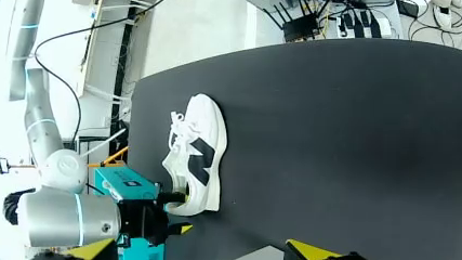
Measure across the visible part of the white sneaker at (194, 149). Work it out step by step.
Actual size ≈ 28.1 cm
Endpoints: (186, 216), (202, 94)
Apparent size = √((202 − 186)² + (216 − 94)²) = 123 px
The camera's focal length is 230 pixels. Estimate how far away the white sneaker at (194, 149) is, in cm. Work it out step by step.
Distance from the camera = focal length × actual size ÷ apparent size = 230 × 28.1 ÷ 123 = 52.5 cm
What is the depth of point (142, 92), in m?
0.898
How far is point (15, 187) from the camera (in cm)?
250.6
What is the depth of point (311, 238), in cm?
35.5
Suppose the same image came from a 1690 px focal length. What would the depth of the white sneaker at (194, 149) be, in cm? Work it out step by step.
Distance from the camera = focal length × actual size ÷ apparent size = 1690 × 28.1 ÷ 123 = 386.1 cm
